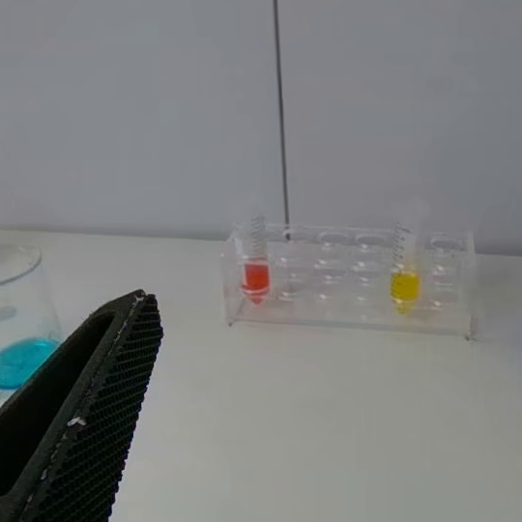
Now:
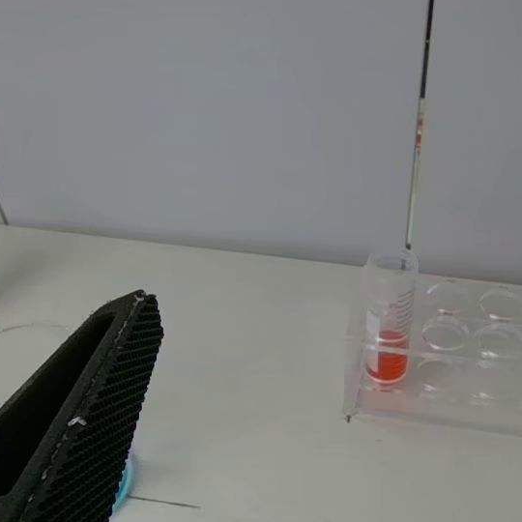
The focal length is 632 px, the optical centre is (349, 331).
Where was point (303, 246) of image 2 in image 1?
[209, 229]
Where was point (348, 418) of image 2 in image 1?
[230, 324]
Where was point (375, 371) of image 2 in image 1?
[245, 284]
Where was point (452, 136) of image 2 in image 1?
[305, 135]
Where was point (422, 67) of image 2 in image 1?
[278, 87]
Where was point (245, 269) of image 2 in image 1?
[164, 245]
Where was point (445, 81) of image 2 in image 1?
[294, 96]
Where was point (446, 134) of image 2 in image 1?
[300, 134]
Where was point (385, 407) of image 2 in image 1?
[257, 315]
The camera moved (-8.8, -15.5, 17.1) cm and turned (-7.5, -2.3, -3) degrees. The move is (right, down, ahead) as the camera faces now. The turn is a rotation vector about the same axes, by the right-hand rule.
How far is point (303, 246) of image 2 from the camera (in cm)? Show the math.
Match in image 1: (209, 229)
Lens distortion: small
With the camera's turn undone = (209, 229) rotated by (7.5, 2.3, 3) degrees = (239, 136)
Parallax in y = 136 - 246 = -110 px
Pixels from centre = 136 - 331 = -195 px
Depth = (focal length * move down - pixels from centre * move ahead) / parallax = (632 * (-15.5) - (-195) * 17.1) / (-110) = (-9796 - (-3334.5)) / (-110) = -6461.5 / (-110) = 58.7 cm
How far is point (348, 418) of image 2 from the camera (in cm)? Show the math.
Match in image 1: (230, 324)
Lens distortion: small
With the camera's turn undone = (230, 324) rotated by (7.5, 2.3, 3) degrees = (258, 235)
Parallax in y = 235 - 418 = -183 px
Pixels from centre = 235 - 331 = -96 px
Depth = (focal length * move down - pixels from centre * move ahead) / parallax = (632 * (-15.5) - (-96) * 17.1) / (-183) = (-9796 - (-1641.6)) / (-183) = -8154.4 / (-183) = 44.6 cm
